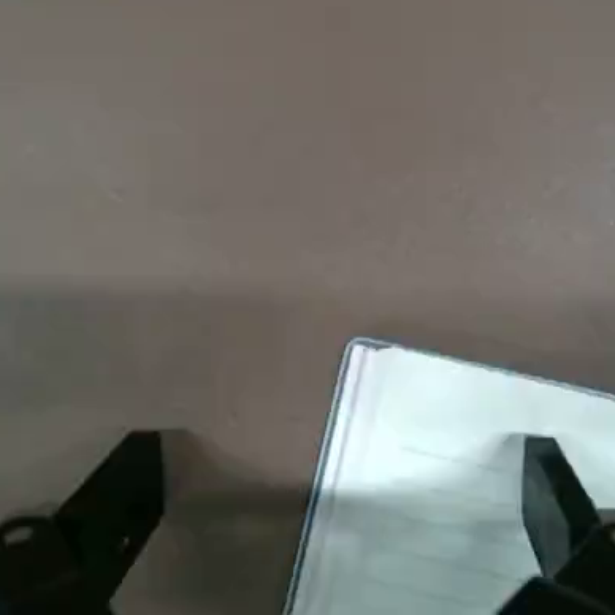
For the fingertips to meet the notebook, what sideways, vertical and forward/back shift is required? No need to be exact.
=> right 17 millimeters / down 13 millimeters / back 15 millimeters
